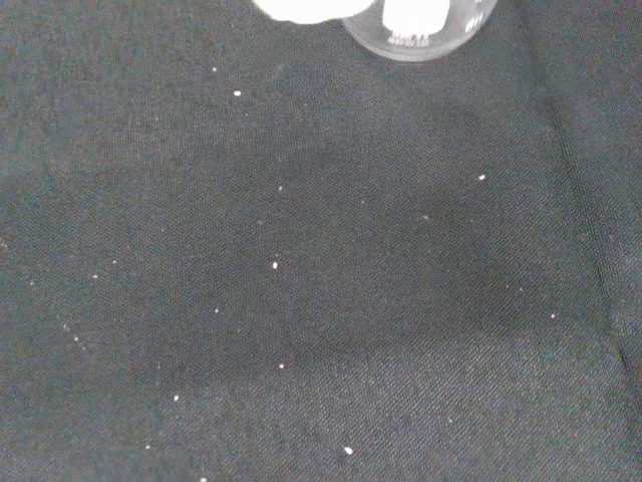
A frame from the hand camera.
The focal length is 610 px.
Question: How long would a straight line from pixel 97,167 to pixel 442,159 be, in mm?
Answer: ~95 mm.

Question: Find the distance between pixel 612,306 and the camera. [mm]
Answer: ~159 mm.

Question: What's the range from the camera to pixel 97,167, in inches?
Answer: ~6.6 in.

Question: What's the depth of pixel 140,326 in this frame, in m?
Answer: ~0.156 m.

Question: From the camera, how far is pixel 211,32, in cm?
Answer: ~18.0 cm.

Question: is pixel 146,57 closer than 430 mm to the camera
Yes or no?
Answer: Yes.

